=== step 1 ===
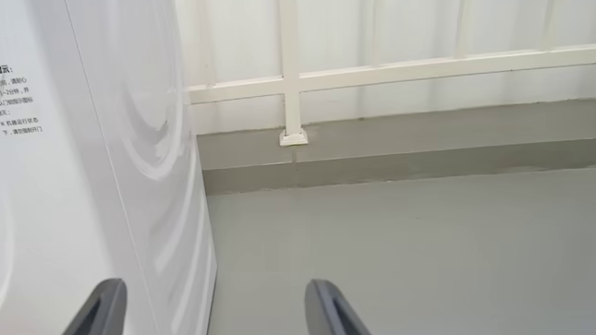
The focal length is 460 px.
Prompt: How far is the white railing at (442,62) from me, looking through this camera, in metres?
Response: 1.37 m

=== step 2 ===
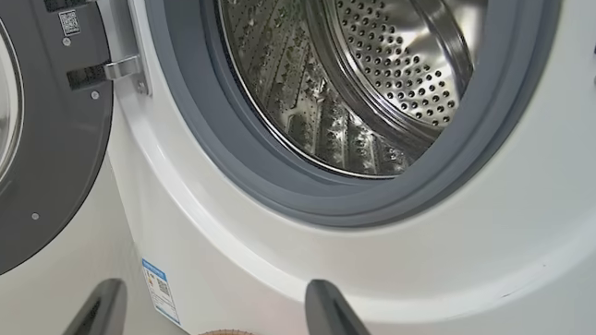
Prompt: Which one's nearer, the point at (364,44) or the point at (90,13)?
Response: the point at (90,13)

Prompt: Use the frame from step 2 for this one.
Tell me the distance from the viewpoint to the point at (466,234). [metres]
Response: 0.35 m

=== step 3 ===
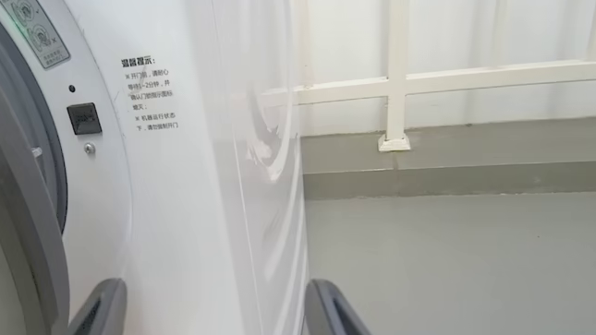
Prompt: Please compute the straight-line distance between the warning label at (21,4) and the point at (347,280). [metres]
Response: 0.78 m

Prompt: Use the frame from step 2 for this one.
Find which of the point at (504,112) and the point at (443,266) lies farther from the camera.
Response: the point at (443,266)

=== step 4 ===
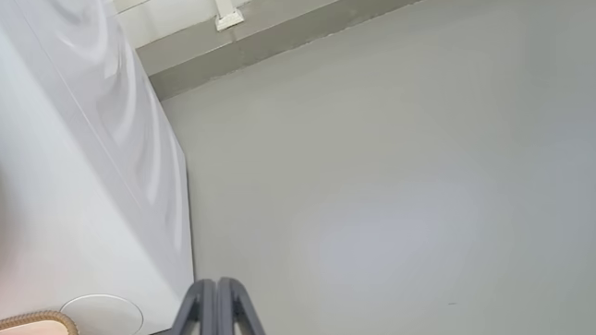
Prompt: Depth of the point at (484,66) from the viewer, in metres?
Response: 1.04 m

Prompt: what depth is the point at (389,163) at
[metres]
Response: 0.86 m

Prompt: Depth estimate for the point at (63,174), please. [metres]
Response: 0.44 m

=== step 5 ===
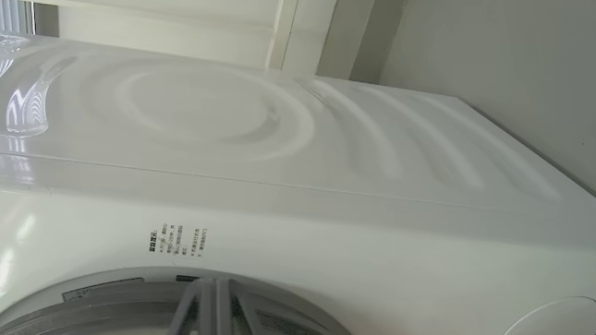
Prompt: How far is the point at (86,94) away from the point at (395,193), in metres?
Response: 0.39 m

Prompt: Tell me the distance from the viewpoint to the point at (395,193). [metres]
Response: 0.51 m

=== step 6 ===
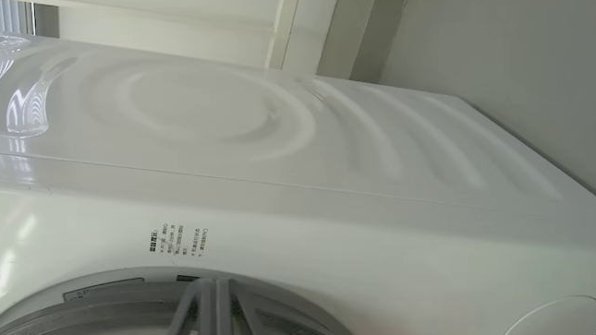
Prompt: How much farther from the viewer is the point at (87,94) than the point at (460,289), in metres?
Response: 0.11 m

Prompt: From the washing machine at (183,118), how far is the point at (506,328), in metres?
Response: 0.43 m

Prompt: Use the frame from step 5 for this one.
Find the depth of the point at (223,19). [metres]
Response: 1.35 m

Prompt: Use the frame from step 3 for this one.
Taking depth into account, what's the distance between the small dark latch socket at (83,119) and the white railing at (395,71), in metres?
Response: 1.06 m

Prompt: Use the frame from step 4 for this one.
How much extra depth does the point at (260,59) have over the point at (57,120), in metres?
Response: 0.93 m

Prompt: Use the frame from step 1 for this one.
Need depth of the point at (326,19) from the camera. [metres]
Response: 1.35 m

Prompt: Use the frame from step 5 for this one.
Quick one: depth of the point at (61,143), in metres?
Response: 0.44 m

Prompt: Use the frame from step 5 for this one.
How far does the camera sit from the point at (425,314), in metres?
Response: 0.47 m

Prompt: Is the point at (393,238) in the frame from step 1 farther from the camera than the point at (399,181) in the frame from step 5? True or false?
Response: true

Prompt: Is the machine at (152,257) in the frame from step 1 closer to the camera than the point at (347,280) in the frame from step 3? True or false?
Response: true

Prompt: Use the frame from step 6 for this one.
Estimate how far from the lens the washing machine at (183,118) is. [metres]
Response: 0.57 m

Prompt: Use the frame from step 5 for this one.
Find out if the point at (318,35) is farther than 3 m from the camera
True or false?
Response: false

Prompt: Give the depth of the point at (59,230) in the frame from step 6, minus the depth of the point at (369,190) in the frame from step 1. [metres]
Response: -0.92 m

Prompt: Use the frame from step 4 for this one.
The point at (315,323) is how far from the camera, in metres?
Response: 0.61 m

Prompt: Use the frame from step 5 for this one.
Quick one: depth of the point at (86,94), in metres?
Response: 0.57 m

